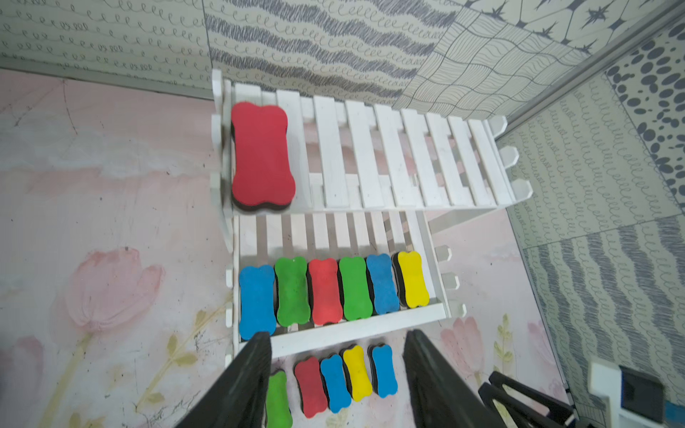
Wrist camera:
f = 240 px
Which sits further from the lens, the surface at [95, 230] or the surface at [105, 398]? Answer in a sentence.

Checking the surface at [105, 398] against the surface at [95, 230], the farther from the camera turns out to be the surface at [95, 230].

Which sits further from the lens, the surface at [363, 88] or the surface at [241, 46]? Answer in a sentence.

Checking the surface at [241, 46] against the surface at [363, 88], the farther from the camera turns out to be the surface at [363, 88].

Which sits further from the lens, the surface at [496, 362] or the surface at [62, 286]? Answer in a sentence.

Checking the surface at [62, 286] against the surface at [496, 362], the farther from the camera turns out to be the surface at [496, 362].

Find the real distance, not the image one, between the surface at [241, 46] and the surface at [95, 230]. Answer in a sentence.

The surface at [241, 46] and the surface at [95, 230] sit about 14.4 in from each other.

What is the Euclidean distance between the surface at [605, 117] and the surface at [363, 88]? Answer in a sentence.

Taking depth into account, the surface at [605, 117] and the surface at [363, 88] are 21.8 in apart.

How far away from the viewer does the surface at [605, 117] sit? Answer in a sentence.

Measured from the camera, the surface at [605, 117] is 21.3 in away.

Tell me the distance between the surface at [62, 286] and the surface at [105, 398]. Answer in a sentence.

Measured in 3D, the distance from the surface at [62, 286] to the surface at [105, 398] is 5.9 in.

